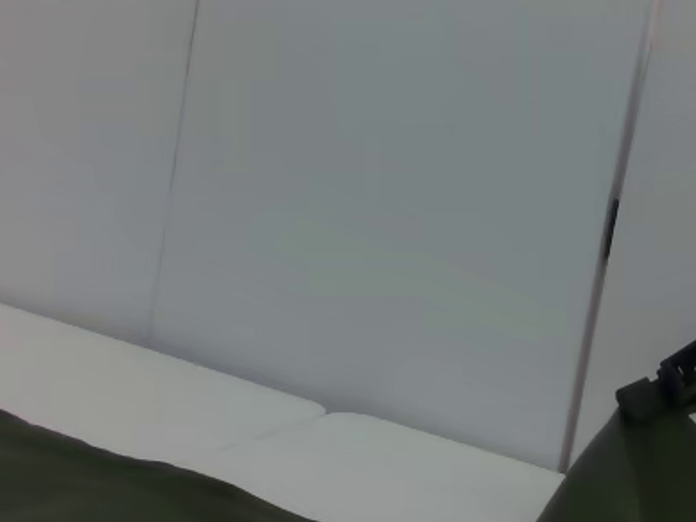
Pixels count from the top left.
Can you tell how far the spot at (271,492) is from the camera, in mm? ~672 mm
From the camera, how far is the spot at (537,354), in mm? ~841 mm
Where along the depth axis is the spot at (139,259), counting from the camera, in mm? ~1002 mm
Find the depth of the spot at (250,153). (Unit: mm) ~947 mm
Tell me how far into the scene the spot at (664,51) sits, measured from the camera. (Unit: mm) ~796 mm
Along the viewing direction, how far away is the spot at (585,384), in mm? ~826 mm
